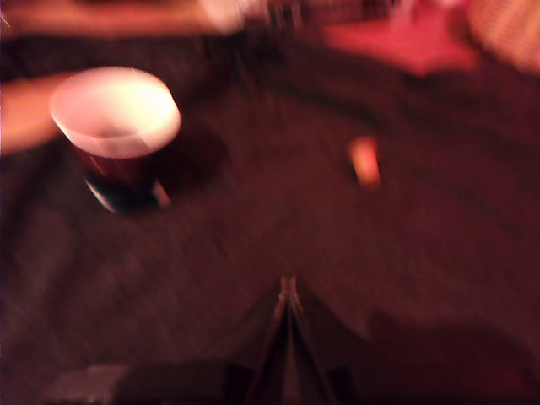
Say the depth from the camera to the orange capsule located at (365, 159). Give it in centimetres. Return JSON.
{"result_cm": 36.8}
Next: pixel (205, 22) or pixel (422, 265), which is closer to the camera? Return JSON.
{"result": "pixel (422, 265)"}
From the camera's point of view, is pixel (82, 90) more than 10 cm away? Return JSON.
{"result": true}
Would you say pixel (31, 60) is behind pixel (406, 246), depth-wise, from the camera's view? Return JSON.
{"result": true}
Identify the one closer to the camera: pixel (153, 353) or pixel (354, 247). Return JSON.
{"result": "pixel (153, 353)"}
